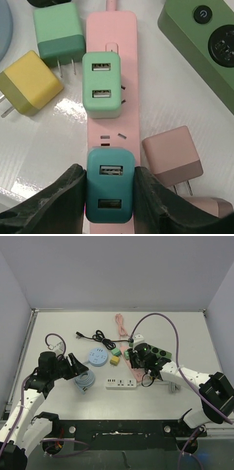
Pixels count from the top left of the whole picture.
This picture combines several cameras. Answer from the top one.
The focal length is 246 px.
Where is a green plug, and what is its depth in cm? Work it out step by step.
Location: (60, 34)
Edge pixels: (36, 39), (82, 30)
Span in pixels = √((82 - 36)² + (39 - 30)²) = 47 px
True span ≈ 4.0 cm
Depth = focal length · true span / span in pixels = 246 · 4.0 / 47 = 20.9 cm
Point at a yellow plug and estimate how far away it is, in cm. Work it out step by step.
Location: (29, 85)
Edge pixels: (5, 69), (39, 109)
Span in pixels = √((39 - 5)² + (109 - 69)²) = 52 px
True span ≈ 4.3 cm
Depth = focal length · true span / span in pixels = 246 · 4.3 / 52 = 20.3 cm
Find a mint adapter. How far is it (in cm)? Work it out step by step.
Location: (102, 85)
Edge pixels: (82, 84), (121, 84)
Span in pixels = 121 - 82 = 39 px
True span ≈ 2.5 cm
Depth = focal length · true span / span in pixels = 246 · 2.5 / 39 = 15.8 cm
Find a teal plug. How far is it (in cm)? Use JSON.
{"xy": [110, 193], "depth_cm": 12.9}
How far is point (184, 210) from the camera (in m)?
0.08
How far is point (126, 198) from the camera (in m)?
0.13
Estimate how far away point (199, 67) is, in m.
0.23
